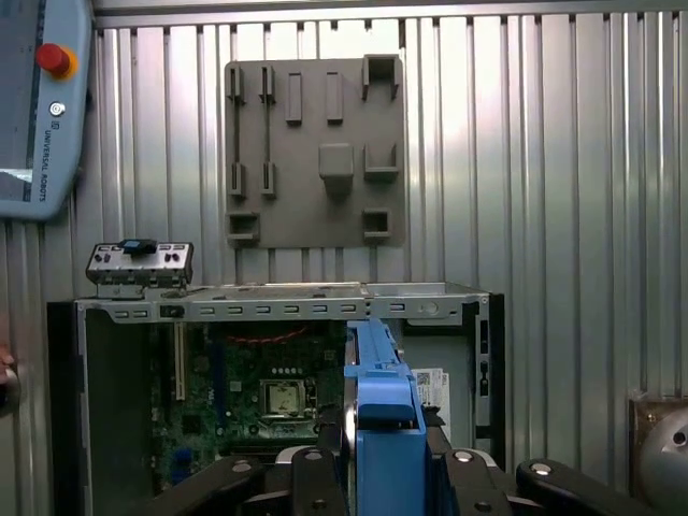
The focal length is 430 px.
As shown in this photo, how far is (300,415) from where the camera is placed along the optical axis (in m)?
0.489

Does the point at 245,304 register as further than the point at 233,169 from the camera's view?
No

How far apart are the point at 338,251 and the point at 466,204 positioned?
160 mm

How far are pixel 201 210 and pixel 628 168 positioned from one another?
50.6cm

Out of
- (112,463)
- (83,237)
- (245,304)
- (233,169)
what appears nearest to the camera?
(245,304)

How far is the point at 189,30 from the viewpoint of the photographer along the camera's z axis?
0.501 m

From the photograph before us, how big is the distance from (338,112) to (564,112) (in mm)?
267

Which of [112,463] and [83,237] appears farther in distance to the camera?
[83,237]

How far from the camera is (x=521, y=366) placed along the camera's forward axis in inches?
19.64

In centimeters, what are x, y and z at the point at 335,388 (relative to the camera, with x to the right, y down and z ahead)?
(-0.9, 14.4, 48.9)

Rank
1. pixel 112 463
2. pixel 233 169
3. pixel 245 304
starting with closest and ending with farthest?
pixel 245 304, pixel 112 463, pixel 233 169

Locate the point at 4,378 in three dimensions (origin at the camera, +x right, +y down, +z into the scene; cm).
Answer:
(-40.0, 13.6, 49.5)

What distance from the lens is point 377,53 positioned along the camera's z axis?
0.499 m

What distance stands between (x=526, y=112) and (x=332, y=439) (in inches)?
19.11

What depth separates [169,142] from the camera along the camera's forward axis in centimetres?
50.3

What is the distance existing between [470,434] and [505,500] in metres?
0.274

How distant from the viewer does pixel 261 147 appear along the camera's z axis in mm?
492

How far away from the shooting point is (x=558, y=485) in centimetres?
10.0

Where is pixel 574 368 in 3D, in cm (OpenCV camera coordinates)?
(27.2, 12.4, 49.8)

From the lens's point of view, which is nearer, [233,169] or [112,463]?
[112,463]

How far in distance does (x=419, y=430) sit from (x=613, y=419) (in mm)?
490

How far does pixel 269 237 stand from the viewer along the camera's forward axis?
495 millimetres

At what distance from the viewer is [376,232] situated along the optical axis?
456 mm
